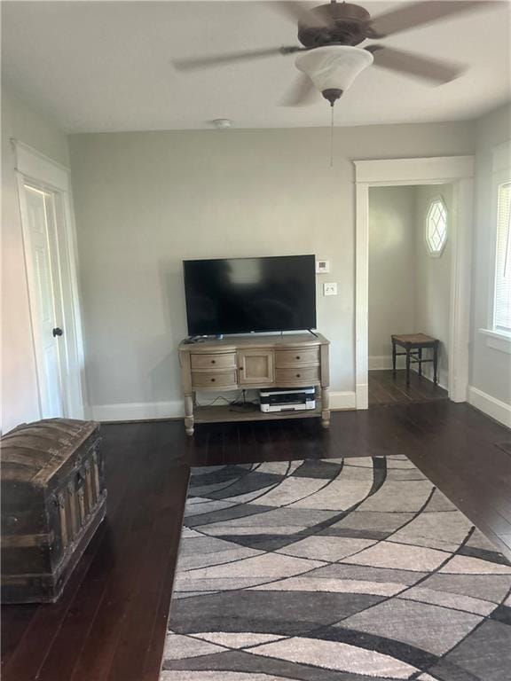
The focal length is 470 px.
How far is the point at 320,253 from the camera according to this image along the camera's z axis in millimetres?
4340

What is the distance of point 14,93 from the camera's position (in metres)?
3.06

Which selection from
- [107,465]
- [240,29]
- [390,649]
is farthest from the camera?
[107,465]

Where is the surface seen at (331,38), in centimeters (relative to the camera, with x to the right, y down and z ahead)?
(32, -128, 200)

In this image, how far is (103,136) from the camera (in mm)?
4094

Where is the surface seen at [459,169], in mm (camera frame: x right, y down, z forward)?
(1852, -1554, 4309)

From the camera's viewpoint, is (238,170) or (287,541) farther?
(238,170)

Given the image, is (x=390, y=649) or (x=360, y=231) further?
(x=360, y=231)

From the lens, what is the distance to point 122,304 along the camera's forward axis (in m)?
4.31

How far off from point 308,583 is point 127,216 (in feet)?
10.9

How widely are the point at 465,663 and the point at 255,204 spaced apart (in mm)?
3582

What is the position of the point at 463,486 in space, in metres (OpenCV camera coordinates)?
(1.30, 0.91, 2.97)

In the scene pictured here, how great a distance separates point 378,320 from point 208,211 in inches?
109

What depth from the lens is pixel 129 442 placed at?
3.96 metres

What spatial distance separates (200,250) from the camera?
4.29m

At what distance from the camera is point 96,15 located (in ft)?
7.00

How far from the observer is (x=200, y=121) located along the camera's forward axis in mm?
3857

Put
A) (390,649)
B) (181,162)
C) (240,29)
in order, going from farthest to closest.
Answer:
(181,162) → (240,29) → (390,649)

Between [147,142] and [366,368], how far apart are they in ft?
9.35

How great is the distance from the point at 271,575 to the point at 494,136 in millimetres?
3819

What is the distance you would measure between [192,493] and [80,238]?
2.51 meters

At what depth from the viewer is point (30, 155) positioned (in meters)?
3.23

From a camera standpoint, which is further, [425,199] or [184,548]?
[425,199]
